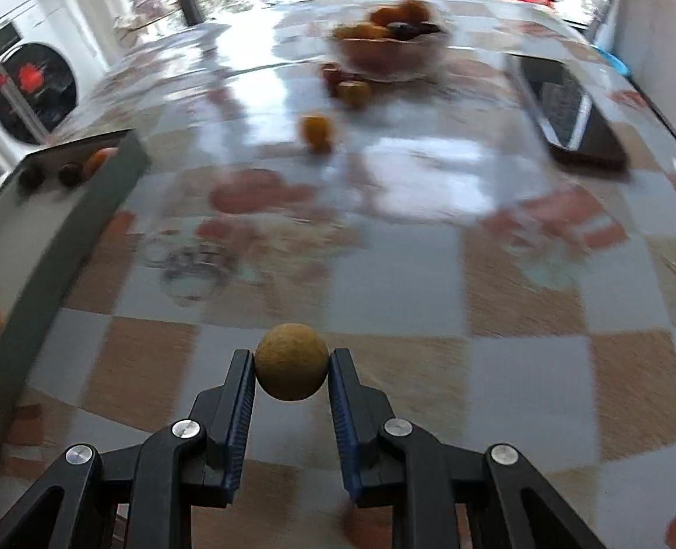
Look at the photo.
Depth comparison of the tan round fruit located at (x=292, y=361) and the black phone located at (x=569, y=118): the farther is the black phone.
Depth comparison of the point at (x=564, y=345) and the tray located at (x=64, y=235): the farther is the tray located at (x=64, y=235).
Depth comparison of the checked tablecloth located at (x=415, y=281) and the point at (x=249, y=137): the farther is the point at (x=249, y=137).
Depth comparison of the point at (x=349, y=264) and the point at (x=33, y=157): the farther is the point at (x=33, y=157).
Depth comparison of the point at (x=502, y=182) and the point at (x=67, y=196): the farther is the point at (x=67, y=196).
Looking through the camera, the point at (x=43, y=319) is about 17.8 cm away.
The actual distance between the tray located at (x=64, y=235) and the checked tablecloth located at (x=415, y=281) is close to 22.3 cm.
